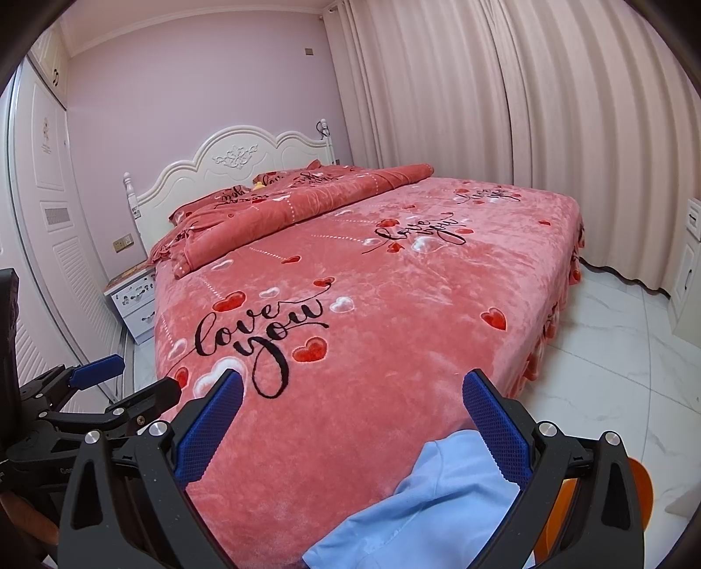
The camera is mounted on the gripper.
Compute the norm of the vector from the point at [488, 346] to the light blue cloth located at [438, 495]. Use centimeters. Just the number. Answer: 24.3
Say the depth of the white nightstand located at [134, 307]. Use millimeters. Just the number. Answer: 1380
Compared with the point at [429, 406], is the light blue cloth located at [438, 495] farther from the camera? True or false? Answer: False
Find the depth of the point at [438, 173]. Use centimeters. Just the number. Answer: 190.4
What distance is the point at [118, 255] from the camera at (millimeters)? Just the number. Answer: 1490
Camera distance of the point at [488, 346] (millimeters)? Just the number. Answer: 363
